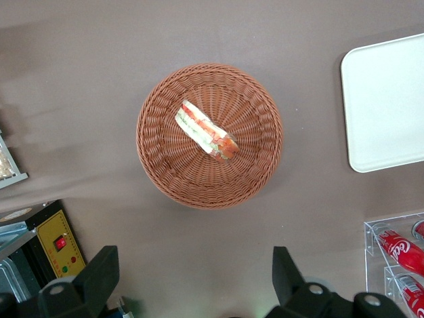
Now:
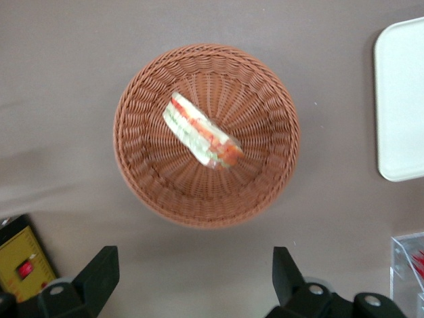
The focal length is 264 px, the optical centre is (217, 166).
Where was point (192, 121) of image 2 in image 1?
[199, 122]
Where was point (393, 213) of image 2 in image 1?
[363, 201]
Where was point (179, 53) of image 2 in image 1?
[189, 70]
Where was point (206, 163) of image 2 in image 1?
[209, 152]
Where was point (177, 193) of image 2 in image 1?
[185, 182]
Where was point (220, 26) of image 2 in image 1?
[220, 49]
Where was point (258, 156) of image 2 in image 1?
[251, 152]
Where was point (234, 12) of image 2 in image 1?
[231, 39]
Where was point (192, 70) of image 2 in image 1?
[198, 83]
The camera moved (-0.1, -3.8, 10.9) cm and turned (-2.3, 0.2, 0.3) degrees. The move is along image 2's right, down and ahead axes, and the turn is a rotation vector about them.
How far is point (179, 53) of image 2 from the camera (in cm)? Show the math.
Same point in image 1: (189, 70)
Lens distortion: small
Corrected for the turn = (189, 70) rotated by (2.3, -0.2, -0.3) degrees = (187, 58)
Parallax in x = 187 - 179 = 8 px, too small to triangulate
Estimated depth: about 37.6 cm
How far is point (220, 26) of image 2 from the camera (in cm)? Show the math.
Same point in image 1: (220, 49)
Lens distortion: small
Corrected for the turn = (220, 49) rotated by (2.3, -0.2, -0.3) degrees = (218, 36)
Parallax in y = 36 - 26 = 10 px
Pixels from centre = 36 - 166 = -130 px
Depth = (focal length * move down - pixels from centre * move ahead) / parallax = (264 * (-3.8) - (-130) * 10.9) / 10 = (-1003.2 - (-1417)) / 10 = 413.8 / 10 = 41.4 cm
